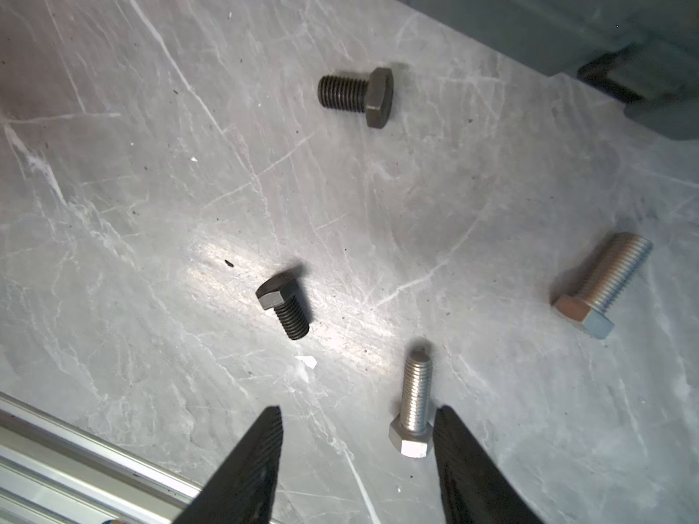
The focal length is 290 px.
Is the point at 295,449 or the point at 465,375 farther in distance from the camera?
the point at 295,449

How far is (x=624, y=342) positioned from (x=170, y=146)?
27.2 centimetres

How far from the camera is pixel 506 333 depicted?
167 millimetres

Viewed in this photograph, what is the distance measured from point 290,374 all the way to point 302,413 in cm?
2.7

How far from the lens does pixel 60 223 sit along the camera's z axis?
0.598 feet

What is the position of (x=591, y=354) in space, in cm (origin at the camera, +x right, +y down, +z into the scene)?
(13.8, 4.9, 16.5)

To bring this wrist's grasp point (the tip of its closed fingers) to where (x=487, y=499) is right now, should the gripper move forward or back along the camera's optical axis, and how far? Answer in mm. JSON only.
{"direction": "back", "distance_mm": 35}

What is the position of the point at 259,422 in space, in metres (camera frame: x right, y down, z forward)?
(-0.025, 0.043, 0.086)

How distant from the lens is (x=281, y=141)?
0.16 meters

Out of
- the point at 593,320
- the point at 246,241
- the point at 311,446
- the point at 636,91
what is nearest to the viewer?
the point at 636,91

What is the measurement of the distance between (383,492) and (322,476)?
0.140 ft

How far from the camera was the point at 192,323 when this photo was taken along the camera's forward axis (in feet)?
0.62

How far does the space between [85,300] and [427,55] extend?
0.24 metres

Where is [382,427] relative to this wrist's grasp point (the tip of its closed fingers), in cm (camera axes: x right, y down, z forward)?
(2.0, 5.1, 9.5)

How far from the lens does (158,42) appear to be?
0.15m

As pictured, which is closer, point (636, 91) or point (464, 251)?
point (636, 91)

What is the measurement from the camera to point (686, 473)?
0.17 meters

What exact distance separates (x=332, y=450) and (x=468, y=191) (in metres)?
0.17

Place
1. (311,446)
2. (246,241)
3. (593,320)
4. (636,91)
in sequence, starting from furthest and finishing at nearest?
(311,446) > (246,241) > (593,320) > (636,91)

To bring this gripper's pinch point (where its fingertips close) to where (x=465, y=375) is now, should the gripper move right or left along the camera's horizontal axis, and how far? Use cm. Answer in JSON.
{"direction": "right", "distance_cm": 6.8}

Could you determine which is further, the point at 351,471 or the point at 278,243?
the point at 351,471

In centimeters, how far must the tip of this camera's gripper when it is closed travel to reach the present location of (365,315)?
8.1

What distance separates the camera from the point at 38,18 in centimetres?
15.6

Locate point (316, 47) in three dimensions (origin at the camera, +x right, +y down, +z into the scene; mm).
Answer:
(-16, -100, 144)

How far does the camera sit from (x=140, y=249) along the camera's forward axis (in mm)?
180

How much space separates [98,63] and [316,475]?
26.5 cm

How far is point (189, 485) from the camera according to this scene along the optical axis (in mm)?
219
